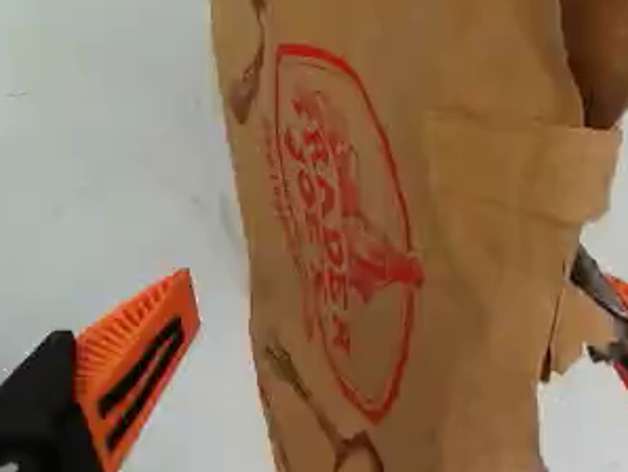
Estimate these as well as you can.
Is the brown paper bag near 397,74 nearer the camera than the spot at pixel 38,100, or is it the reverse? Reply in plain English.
The brown paper bag near 397,74 is closer.
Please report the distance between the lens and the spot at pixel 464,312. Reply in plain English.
12.7 cm.
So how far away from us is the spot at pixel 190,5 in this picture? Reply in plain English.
Close to 39.1 cm.
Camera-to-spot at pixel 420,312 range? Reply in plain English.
It's roughly 15.6 cm from the lens.
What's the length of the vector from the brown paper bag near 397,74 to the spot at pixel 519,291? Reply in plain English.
Looks like 6.4 cm.
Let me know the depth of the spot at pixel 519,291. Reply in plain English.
10.8 cm from the camera.
